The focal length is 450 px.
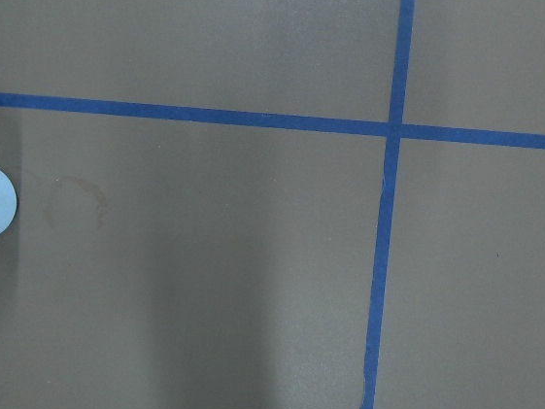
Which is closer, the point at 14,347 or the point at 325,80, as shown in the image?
the point at 325,80

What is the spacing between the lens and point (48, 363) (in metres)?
0.348

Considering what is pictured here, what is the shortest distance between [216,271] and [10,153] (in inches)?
7.07

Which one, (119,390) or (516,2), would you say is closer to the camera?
(516,2)

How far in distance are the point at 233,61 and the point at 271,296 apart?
17.6 cm

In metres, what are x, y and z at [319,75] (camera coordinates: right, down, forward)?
(0.034, -0.094, 0.326)

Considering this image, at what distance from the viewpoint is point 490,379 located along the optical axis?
326 millimetres

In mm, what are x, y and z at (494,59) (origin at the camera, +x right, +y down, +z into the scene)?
(159, -103, 317)

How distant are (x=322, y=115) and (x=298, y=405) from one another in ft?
0.716

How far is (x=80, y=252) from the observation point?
34.3 centimetres

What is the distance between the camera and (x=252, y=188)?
1.090 feet

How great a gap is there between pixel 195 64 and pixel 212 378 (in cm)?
23.5

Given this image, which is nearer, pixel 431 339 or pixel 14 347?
pixel 431 339

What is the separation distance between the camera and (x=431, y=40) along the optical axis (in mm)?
319

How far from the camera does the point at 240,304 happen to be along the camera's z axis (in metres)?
0.336

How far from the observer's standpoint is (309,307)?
13.11 inches

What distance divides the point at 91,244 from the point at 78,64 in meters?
0.134

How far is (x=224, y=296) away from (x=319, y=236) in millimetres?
84

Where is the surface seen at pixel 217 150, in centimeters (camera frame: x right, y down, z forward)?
(-4.1, -4.0, 33.3)

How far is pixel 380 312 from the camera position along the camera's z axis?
0.330 m

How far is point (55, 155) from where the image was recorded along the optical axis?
1.121ft
